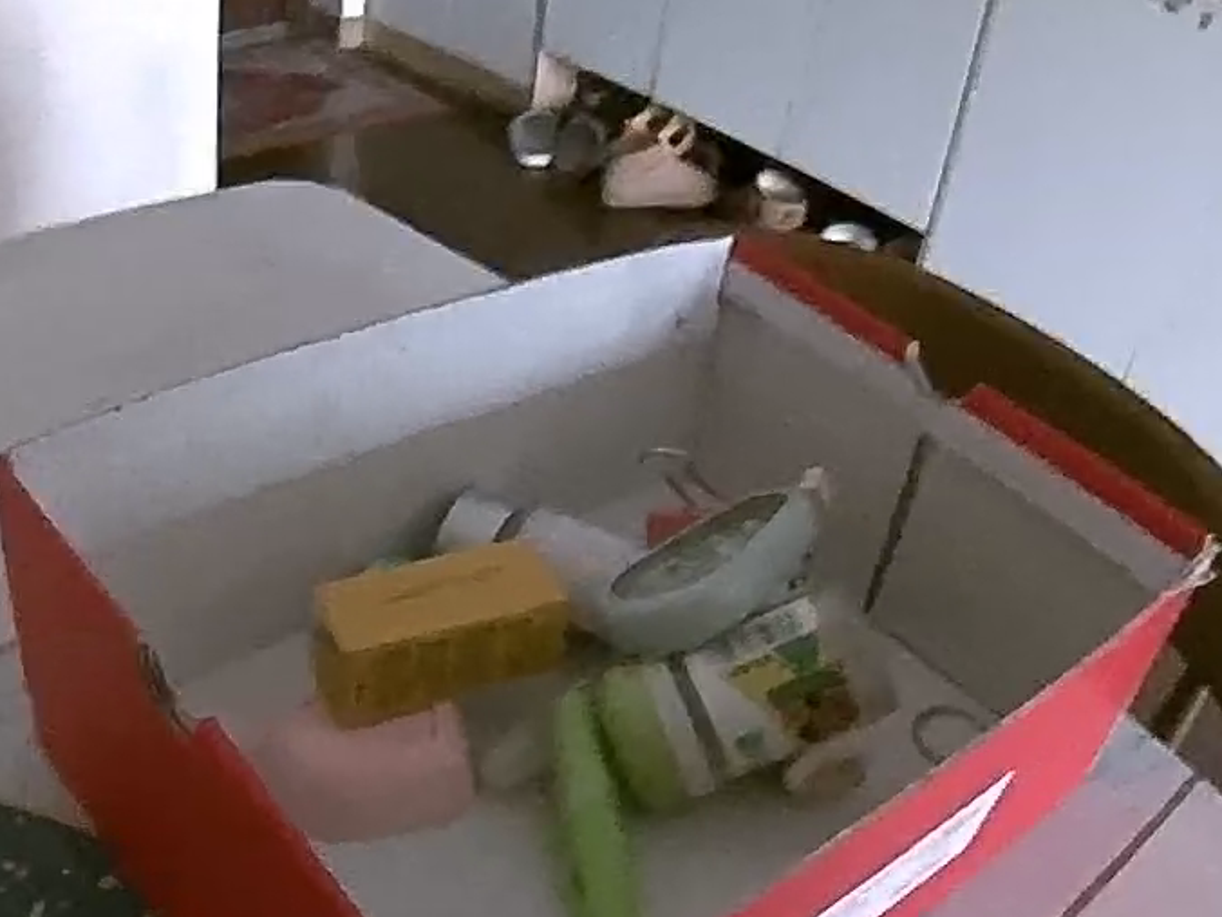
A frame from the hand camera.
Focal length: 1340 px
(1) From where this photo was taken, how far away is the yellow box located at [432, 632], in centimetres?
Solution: 40 cm
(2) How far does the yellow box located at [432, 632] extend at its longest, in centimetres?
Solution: 8 cm
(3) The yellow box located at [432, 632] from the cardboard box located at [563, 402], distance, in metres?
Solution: 0.13 m
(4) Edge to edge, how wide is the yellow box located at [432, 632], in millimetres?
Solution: 43 mm
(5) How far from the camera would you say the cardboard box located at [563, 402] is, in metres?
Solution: 0.49 m
